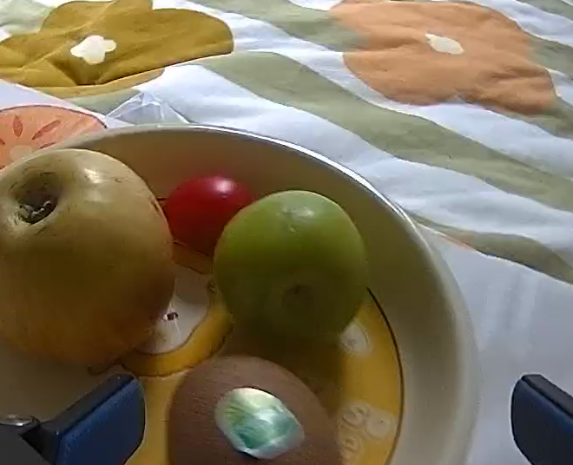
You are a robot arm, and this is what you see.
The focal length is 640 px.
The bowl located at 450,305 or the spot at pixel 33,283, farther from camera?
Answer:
bowl located at 450,305
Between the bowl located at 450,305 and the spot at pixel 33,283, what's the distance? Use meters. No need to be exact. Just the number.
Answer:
0.13
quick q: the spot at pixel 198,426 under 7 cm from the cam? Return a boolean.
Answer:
False
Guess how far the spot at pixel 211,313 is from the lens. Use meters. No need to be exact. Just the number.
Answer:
0.24
